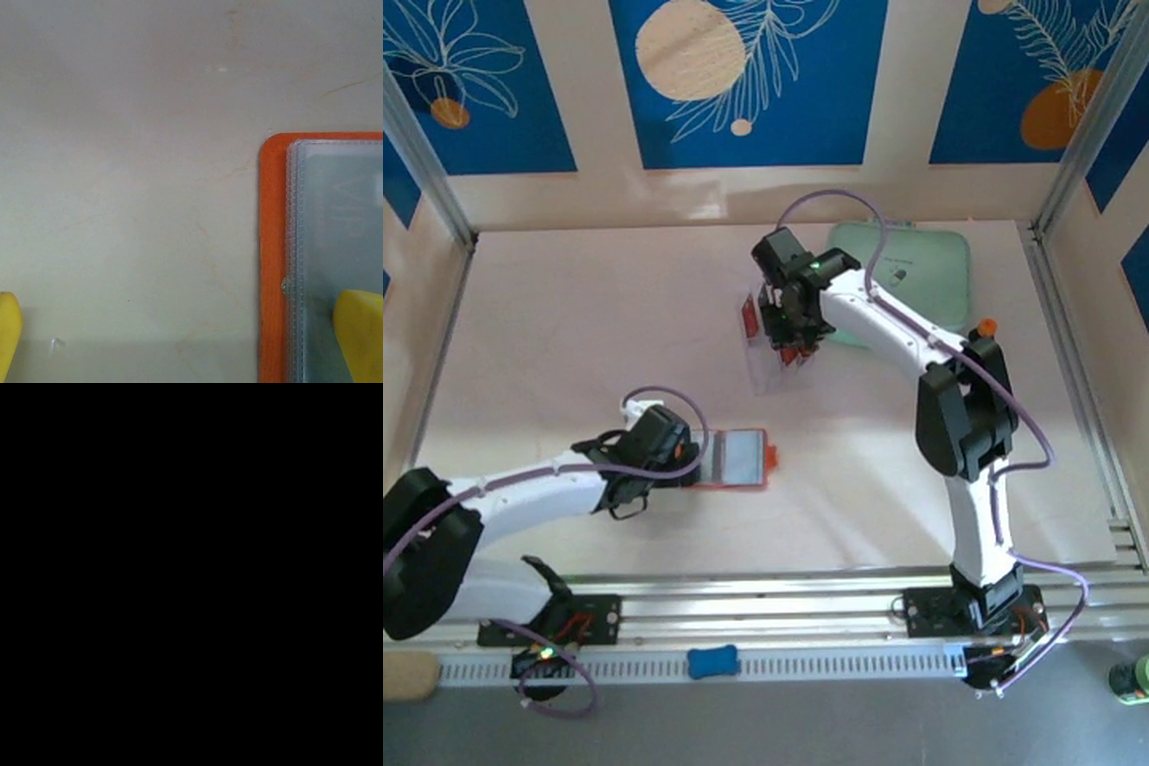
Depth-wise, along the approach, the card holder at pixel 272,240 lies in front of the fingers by 0.019 m.
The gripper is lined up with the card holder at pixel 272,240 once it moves 0.032 m to the right and 0.011 m up.
